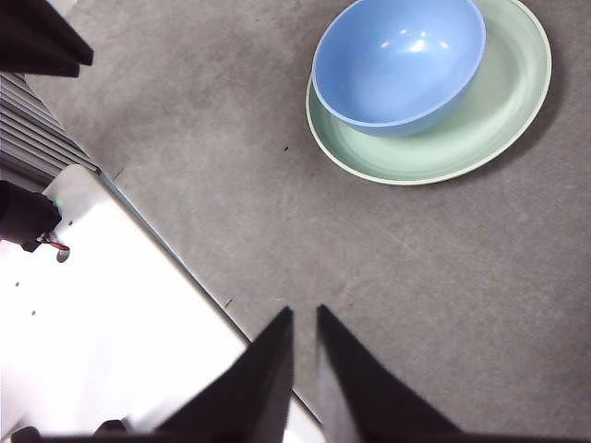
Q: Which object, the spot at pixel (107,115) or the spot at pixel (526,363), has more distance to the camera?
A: The spot at pixel (107,115)
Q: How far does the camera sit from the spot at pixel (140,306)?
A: Around 0.41 m
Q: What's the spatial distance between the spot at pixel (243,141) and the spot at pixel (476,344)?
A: Around 0.29 m
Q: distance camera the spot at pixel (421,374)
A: Around 0.30 m
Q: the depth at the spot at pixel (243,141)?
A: Around 0.43 m
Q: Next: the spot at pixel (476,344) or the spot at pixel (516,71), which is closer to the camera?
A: The spot at pixel (476,344)
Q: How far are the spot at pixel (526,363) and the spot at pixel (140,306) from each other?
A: Around 0.33 m
